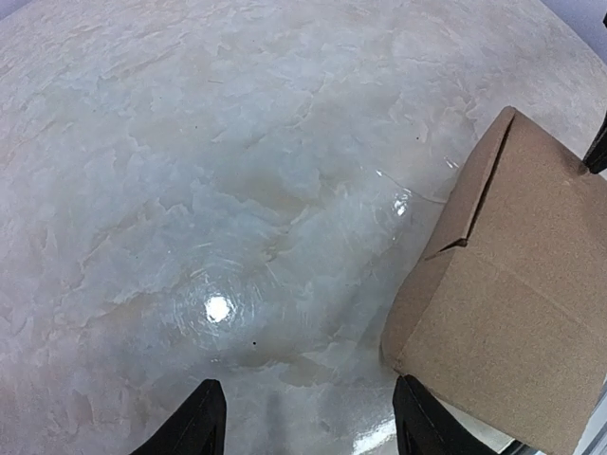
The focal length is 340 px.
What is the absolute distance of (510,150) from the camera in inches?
5.92

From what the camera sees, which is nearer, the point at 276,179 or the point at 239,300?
the point at 239,300

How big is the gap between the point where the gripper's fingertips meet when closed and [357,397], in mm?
81

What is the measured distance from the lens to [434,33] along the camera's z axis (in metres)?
0.279

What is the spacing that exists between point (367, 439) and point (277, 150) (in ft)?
0.593

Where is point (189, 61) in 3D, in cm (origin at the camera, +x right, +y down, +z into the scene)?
(-9.5, -13.8, 24.2)

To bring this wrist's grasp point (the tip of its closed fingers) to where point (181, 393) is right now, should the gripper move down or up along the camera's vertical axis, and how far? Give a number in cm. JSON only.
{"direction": "down", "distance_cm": 3.7}

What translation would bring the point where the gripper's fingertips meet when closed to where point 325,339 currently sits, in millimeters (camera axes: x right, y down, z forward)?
(10, 9, 77)

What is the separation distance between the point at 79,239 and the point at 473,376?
9.01 inches

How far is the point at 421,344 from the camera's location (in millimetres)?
119

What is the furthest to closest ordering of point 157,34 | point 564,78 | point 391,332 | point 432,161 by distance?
point 564,78 > point 157,34 > point 432,161 > point 391,332

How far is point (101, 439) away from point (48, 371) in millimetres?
53

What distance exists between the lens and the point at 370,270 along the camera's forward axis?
0.187m

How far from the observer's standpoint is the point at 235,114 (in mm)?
222

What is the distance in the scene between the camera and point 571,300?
119 mm

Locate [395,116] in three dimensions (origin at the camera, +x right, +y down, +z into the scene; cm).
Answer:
(6.7, -8.2, 23.1)

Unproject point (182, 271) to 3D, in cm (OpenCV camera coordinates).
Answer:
(-6.9, 2.5, 18.0)

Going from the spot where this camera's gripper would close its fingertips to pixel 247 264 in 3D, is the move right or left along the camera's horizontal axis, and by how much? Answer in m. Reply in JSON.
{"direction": "left", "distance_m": 0.033}

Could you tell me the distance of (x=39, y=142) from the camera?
0.681 feet

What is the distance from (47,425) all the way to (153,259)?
13.1cm

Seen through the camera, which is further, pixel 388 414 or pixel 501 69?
pixel 501 69

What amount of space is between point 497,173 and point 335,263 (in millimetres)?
100

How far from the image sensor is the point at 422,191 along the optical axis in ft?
0.683

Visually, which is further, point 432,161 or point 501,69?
point 501,69

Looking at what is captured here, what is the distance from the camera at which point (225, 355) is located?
16.5 centimetres

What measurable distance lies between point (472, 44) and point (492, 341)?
0.997ft

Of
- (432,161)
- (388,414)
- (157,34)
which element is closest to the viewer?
(388,414)
